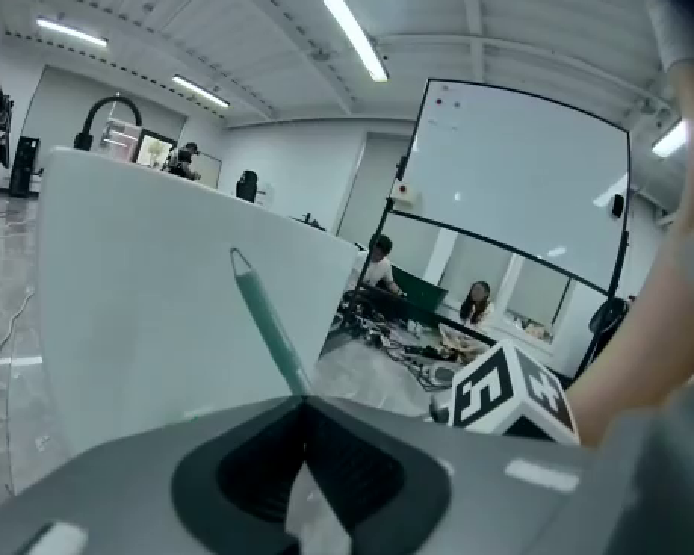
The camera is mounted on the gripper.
Prompt: Range to the point at [141, 144] (centimetres)?
Response: Roughly 309.8cm from the viewpoint.

Prompt: Range to the point at [451, 372] (centimetres)?
Response: Roughly 112.7cm from the viewpoint.

Prompt: Range to the point at [514, 245] (centimetres)?
Response: Roughly 89.0cm from the viewpoint.

Prompt: Range to the point at [504, 173] (centimetres)?
Response: Roughly 91.0cm from the viewpoint.

Prompt: Range to the point at [130, 174] (centimetres)?
Response: Roughly 13.6cm from the viewpoint.

Prompt: Range to the point at [357, 348] (centimetres)?
Response: Roughly 124.9cm from the viewpoint.

Prompt: Estimate how far from the lens the point at [112, 161] is. Measure in centimetres.
Response: Roughly 11.8cm.

